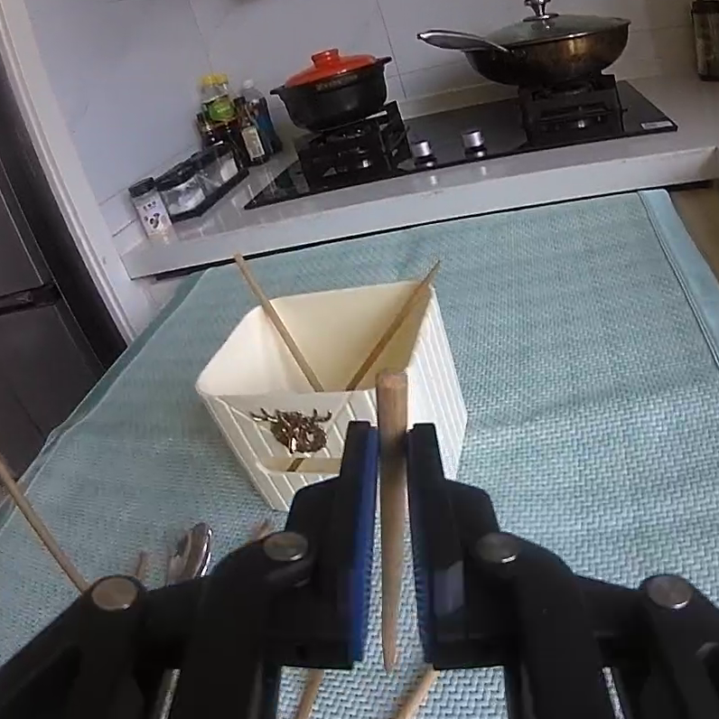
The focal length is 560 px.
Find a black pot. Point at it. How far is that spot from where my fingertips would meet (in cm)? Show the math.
Where the fingertips would meet: at (392, 443), depth: about 12.9 cm
Black pot: at (329, 103), depth: about 101.2 cm
Ahead = object depth - fingertip depth = 101.2 - 12.9 = 88.3 cm
Right of the fingertips: about -11.3 cm
Down from the fingertips: about -39.2 cm
Straight-line distance = sqrt(ahead^2 + right^2 + down^2) = sqrt(88.3^2 + (-11.3)^2 + (-39.2)^2) = 97.3 cm
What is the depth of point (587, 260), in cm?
62.7
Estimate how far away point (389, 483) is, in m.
0.121
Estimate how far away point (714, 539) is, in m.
0.282
